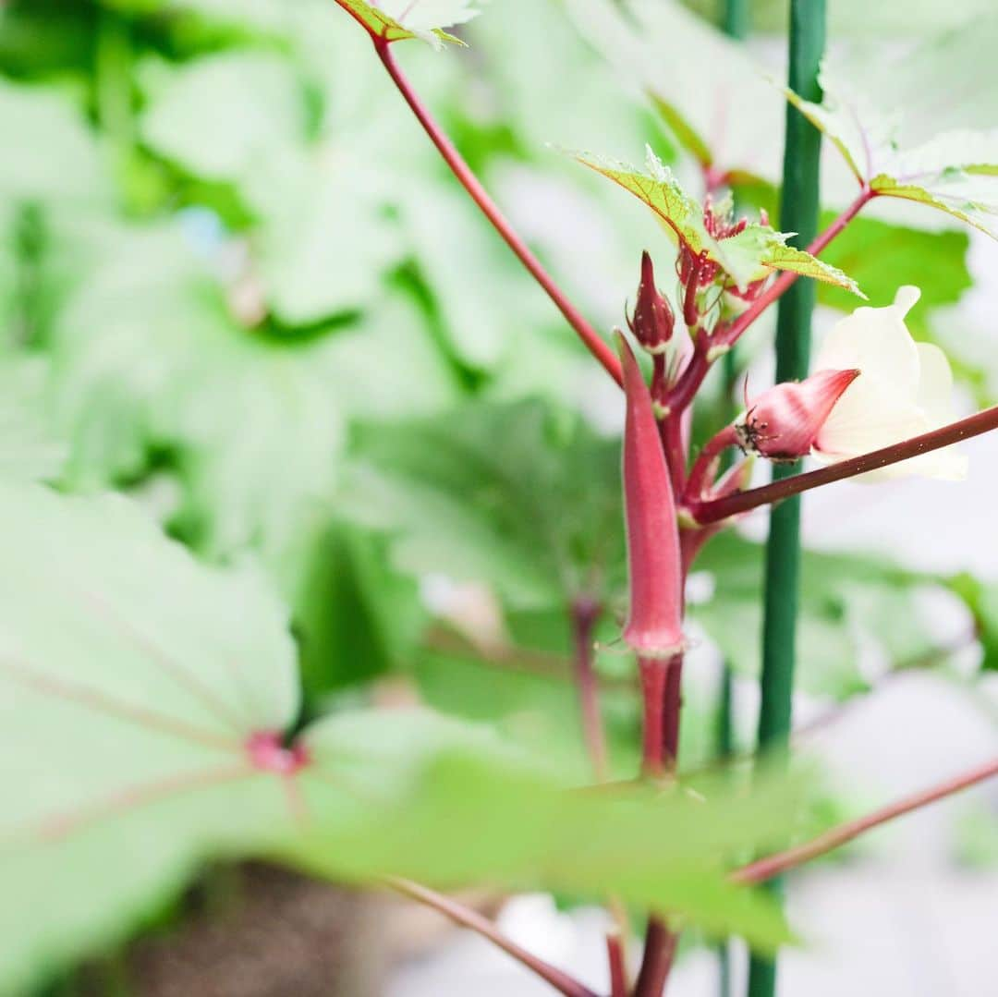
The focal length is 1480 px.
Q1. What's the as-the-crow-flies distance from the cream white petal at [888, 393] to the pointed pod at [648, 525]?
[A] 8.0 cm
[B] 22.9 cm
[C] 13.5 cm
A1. [A] 8.0 cm

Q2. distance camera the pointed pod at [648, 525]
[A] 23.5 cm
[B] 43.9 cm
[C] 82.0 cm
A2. [B] 43.9 cm

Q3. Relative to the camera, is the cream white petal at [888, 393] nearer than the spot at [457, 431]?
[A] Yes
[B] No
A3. [A] Yes

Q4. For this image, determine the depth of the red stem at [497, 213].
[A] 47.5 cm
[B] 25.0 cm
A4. [A] 47.5 cm

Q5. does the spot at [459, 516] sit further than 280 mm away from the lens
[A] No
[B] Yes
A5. [B] Yes

